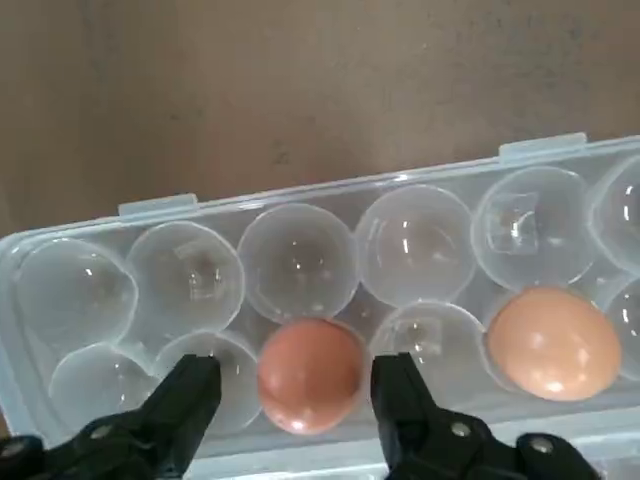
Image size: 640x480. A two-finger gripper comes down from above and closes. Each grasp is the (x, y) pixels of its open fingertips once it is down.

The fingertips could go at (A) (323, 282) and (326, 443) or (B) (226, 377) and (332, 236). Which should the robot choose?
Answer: A

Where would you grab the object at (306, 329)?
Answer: [[235, 353], [391, 376]]

